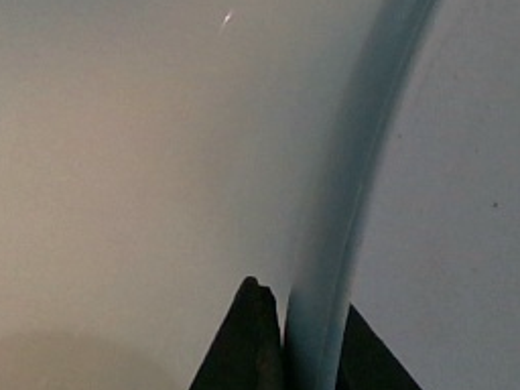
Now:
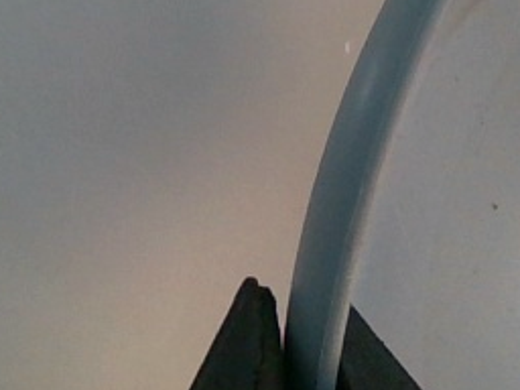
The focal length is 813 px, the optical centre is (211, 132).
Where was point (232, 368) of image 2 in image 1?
on the gripper
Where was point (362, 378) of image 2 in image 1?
on the gripper
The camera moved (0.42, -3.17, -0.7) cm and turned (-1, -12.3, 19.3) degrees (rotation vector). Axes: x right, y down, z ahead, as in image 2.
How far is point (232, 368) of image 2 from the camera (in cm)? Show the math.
Match in image 1: it moves with the camera, so can't triangulate
Estimated depth ~ 8.0 cm
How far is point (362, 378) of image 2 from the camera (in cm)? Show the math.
Match in image 1: it moves with the camera, so can't triangulate
Estimated depth ~ 7.9 cm
